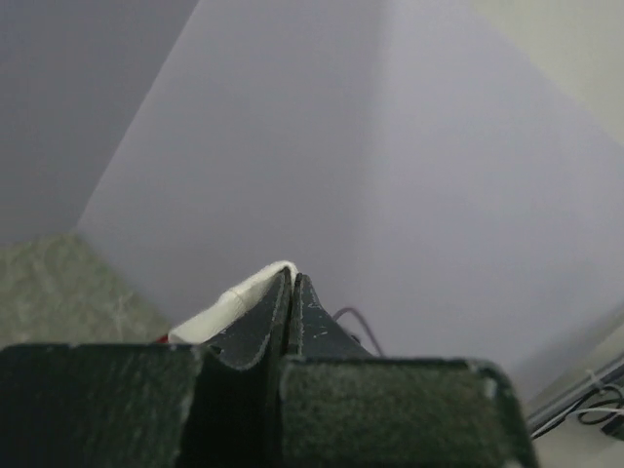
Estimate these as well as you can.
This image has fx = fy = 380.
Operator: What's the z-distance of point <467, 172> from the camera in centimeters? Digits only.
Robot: 66.4
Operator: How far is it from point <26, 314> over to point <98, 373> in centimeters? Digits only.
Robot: 82.7
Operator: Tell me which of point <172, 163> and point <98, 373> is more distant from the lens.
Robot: point <172, 163>
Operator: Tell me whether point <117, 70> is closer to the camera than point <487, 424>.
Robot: No.
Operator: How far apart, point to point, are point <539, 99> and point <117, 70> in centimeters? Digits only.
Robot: 72.5
